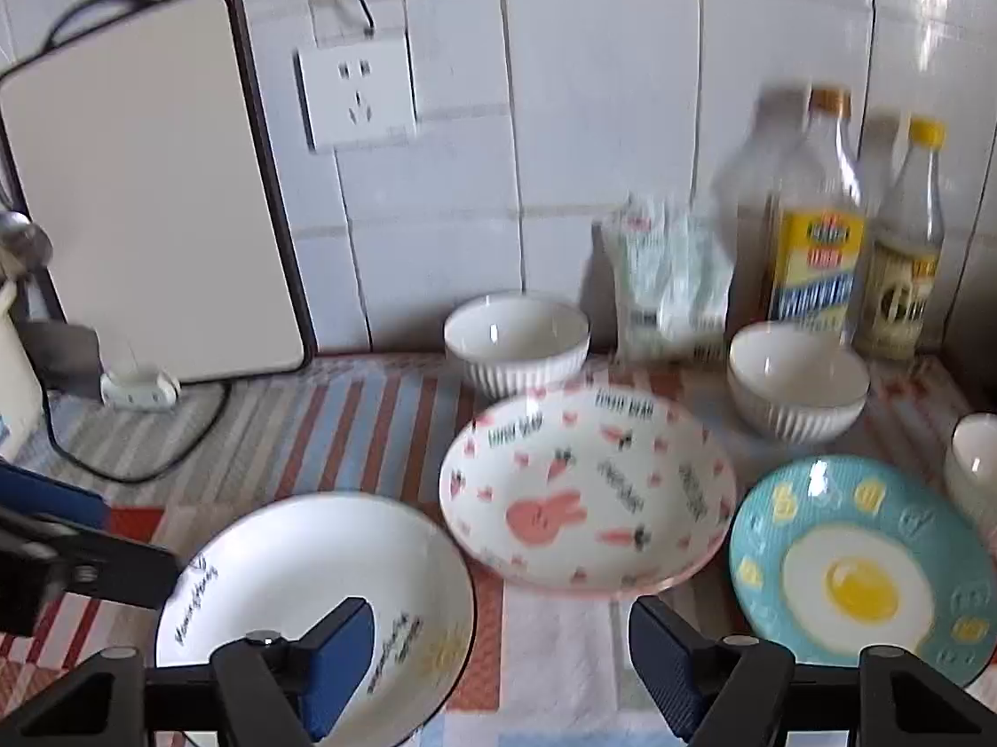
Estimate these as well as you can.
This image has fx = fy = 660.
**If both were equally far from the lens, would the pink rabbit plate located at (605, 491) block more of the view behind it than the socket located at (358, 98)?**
Yes

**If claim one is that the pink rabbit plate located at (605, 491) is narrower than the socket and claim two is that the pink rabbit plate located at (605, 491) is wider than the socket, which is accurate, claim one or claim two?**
Claim two

